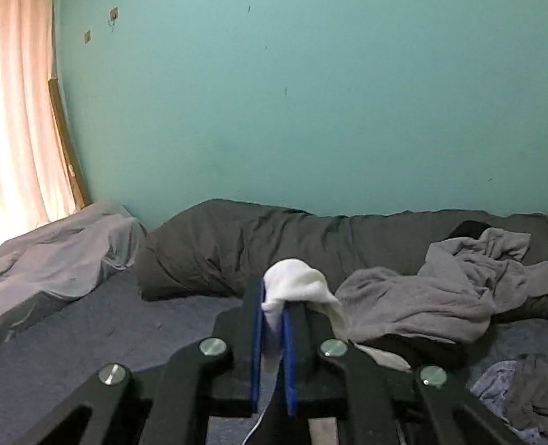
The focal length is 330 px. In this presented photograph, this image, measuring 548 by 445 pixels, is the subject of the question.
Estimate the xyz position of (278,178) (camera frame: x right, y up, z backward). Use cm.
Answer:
(1.6, 16.0, -116.9)

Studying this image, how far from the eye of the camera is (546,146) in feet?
2.332

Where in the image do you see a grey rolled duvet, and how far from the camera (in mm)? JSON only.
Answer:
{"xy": [377, 250], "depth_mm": 820}

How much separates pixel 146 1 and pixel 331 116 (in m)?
1.021

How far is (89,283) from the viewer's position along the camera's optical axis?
108.7cm

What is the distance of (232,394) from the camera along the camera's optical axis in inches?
2.82

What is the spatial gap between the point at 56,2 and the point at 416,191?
232.5 centimetres

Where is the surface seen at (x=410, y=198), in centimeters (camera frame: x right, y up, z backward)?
(44.1, 7.4, -98.4)

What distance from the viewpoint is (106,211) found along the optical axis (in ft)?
4.991

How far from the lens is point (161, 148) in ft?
4.492

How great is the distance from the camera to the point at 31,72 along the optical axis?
1360 millimetres

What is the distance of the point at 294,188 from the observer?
1.153 m

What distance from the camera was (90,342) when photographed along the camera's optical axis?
0.797 metres

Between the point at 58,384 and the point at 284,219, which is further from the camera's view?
the point at 284,219

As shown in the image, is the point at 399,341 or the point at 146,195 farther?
the point at 146,195

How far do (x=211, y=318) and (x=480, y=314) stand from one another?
68.8cm

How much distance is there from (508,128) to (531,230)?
329 millimetres

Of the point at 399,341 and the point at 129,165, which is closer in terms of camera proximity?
the point at 399,341
